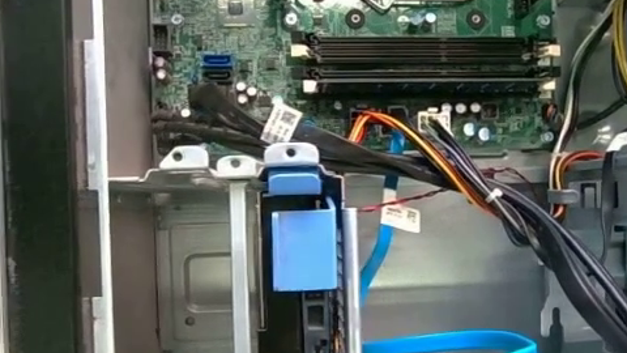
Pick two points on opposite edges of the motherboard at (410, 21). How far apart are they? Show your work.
Actual size ≈ 24.1 cm
Endpoints: (153, 21), (553, 21)
Size in pixels = 553 − 153 = 400 px
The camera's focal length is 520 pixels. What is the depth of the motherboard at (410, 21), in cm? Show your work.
Distance from the camera = focal length × actual size ÷ size in pixels = 520 × 24.1 ÷ 400 = 31.3 cm
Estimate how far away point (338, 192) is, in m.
0.181
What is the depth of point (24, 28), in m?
0.144
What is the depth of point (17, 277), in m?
0.145
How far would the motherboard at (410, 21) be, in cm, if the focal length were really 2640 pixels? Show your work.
Distance from the camera = focal length × actual size ÷ size in pixels = 2640 × 24.1 ÷ 400 = 159.1 cm
